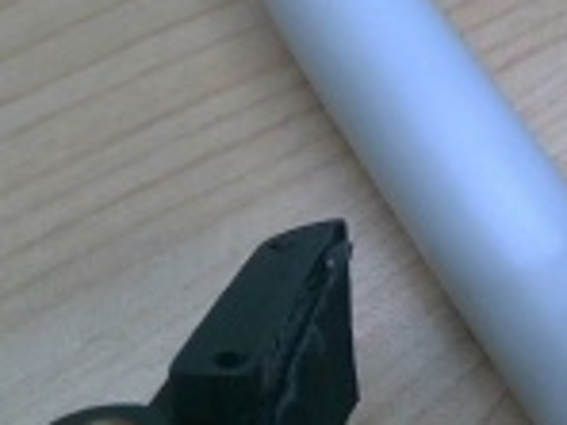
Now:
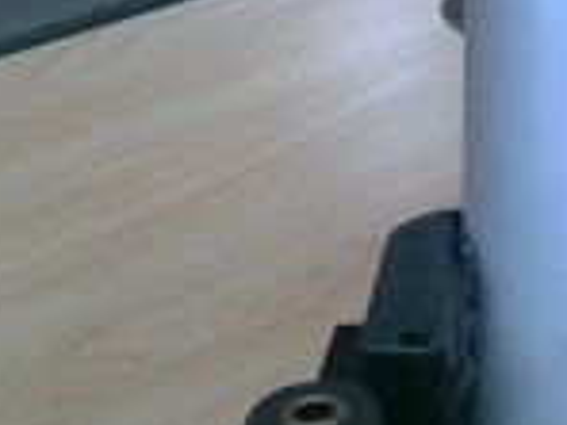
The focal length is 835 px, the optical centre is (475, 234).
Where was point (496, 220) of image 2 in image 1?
moved
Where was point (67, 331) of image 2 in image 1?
out of view
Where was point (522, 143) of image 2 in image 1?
moved
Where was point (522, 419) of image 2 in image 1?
moved
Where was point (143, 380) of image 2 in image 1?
out of view
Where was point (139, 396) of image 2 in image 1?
out of view
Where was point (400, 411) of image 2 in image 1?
on the gripper
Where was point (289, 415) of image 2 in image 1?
on the gripper
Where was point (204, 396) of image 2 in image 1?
out of view
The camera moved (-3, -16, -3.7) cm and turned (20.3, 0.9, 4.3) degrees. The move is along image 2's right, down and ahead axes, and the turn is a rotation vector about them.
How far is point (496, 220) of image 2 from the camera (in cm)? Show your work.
Same point in image 1: it moved, so can't triangulate
Depth ≈ 9.4 cm
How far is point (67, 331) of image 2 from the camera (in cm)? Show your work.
Same point in image 1: out of view, so can't triangulate
Depth ≈ 29.5 cm
